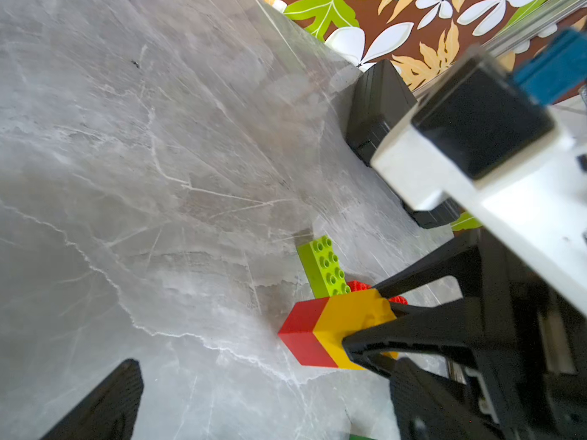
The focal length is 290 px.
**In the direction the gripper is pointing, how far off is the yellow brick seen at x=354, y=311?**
2.8 inches

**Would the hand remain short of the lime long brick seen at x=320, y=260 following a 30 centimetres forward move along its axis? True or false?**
False

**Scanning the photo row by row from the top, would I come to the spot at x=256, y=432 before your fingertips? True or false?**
False

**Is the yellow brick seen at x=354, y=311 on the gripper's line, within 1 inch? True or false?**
False

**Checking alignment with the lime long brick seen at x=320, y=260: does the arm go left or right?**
Right

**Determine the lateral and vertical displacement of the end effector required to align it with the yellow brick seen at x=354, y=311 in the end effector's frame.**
Right 2.2 inches; down 1.7 inches

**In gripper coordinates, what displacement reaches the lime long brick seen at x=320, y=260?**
Right 2.1 inches; down 3.0 inches; forward 6.6 inches

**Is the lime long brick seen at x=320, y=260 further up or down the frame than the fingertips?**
Up

